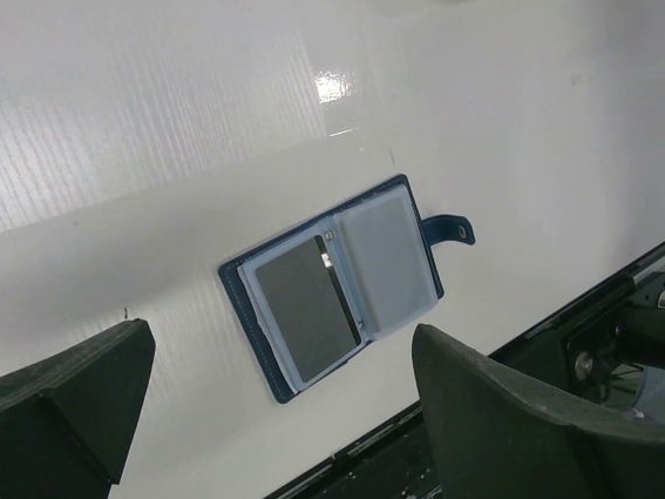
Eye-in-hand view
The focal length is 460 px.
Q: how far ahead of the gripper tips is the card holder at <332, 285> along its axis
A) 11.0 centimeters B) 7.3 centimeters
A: A
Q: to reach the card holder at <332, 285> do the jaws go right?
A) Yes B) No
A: A
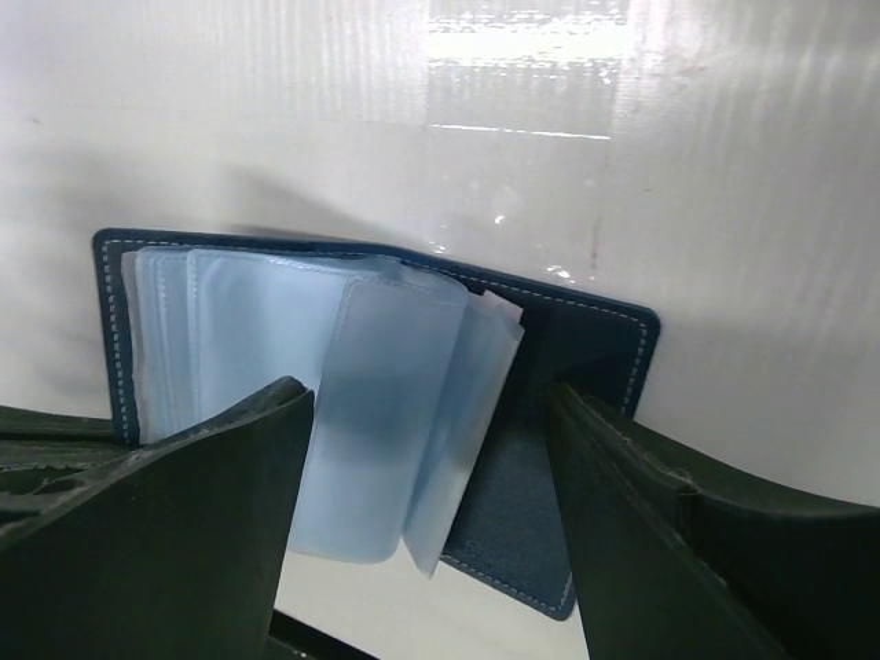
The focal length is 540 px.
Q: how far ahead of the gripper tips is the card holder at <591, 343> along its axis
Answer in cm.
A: 1.0 centimeters
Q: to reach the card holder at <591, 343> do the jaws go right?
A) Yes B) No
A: A
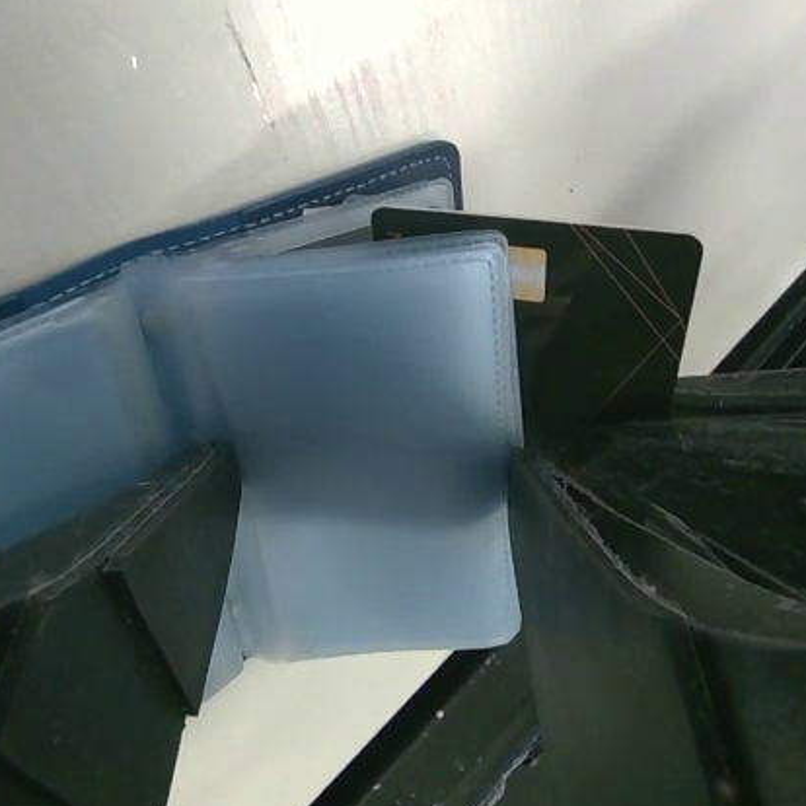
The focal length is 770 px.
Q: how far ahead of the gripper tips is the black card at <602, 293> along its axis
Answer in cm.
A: 0.9 centimeters
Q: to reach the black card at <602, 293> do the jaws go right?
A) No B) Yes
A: B
